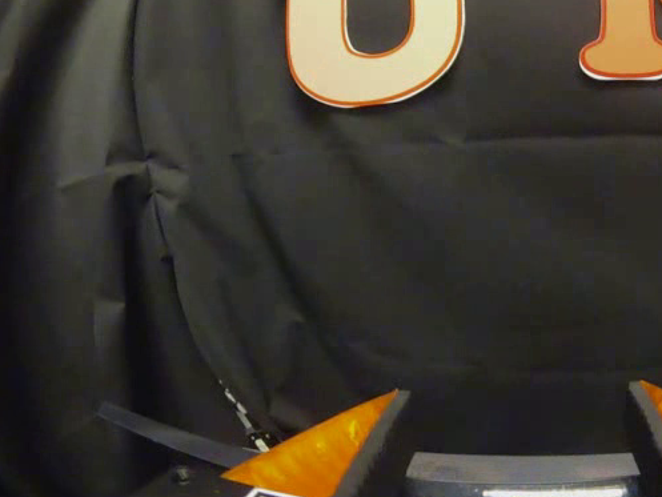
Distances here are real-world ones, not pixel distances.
distance pixel 267,393 to pixel 292,11 = 75.8 cm
lens-to-pixel 209,293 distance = 75.6 cm
shallower of pixel 309,479 and pixel 292,11 = pixel 309,479
real distance pixel 241,287 to pixel 309,479 = 69.1 cm
pixel 448,207 / pixel 470,1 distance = 30.5 cm
